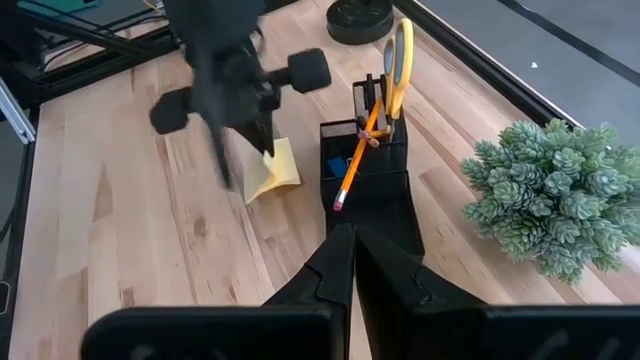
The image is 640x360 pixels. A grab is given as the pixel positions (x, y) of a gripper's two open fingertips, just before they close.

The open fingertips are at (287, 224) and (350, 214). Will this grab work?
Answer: No

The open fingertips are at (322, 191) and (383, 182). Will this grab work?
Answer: Yes

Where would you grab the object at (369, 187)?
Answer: [[341, 164], [421, 148]]

